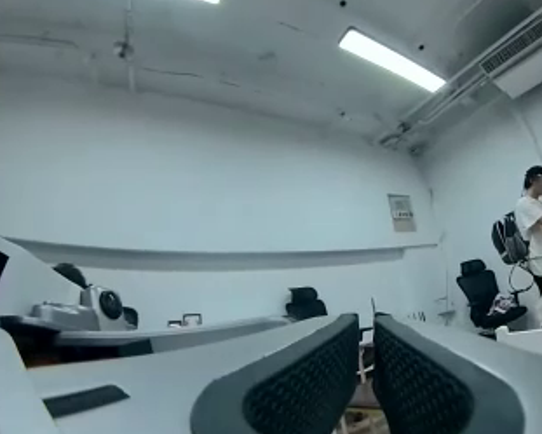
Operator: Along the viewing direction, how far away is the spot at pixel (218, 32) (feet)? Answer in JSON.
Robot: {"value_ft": 7.3}
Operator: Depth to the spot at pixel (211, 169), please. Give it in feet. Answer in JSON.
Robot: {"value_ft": 8.9}
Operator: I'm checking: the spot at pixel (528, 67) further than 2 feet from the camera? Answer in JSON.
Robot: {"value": true}
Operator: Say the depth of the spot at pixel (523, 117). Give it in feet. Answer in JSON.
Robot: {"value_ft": 6.7}
